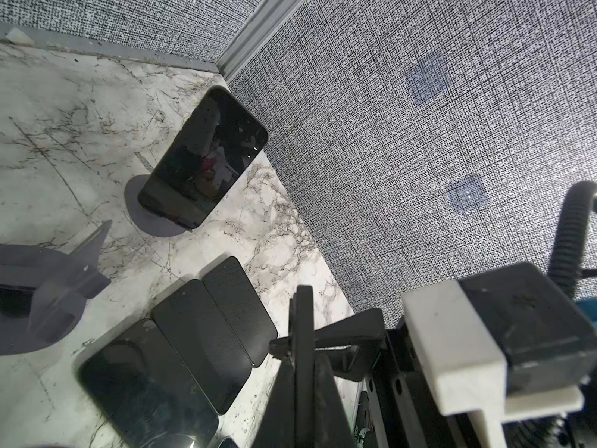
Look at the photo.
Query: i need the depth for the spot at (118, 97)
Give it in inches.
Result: Roughly 13.3 in
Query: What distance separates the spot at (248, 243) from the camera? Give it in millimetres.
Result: Roughly 437 mm
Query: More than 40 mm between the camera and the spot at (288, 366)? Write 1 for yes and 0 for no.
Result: 1
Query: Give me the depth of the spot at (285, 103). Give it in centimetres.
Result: Roughly 60.0 cm
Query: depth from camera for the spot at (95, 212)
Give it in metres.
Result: Roughly 0.268 m
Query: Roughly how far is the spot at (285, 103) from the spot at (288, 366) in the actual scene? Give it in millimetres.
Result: Roughly 602 mm
